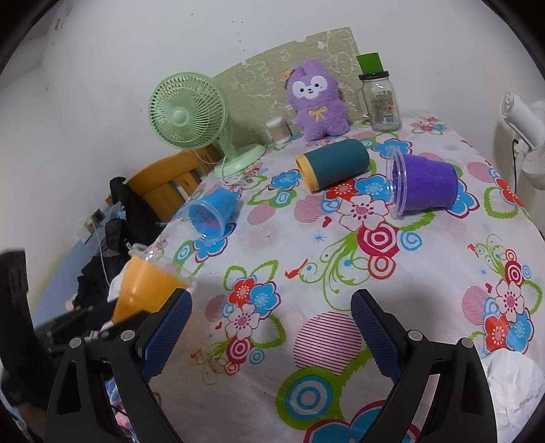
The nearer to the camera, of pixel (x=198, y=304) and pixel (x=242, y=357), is pixel (x=242, y=357).
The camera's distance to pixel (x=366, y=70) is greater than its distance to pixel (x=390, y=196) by 3 inches.
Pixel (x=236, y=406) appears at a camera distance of 5 inches.
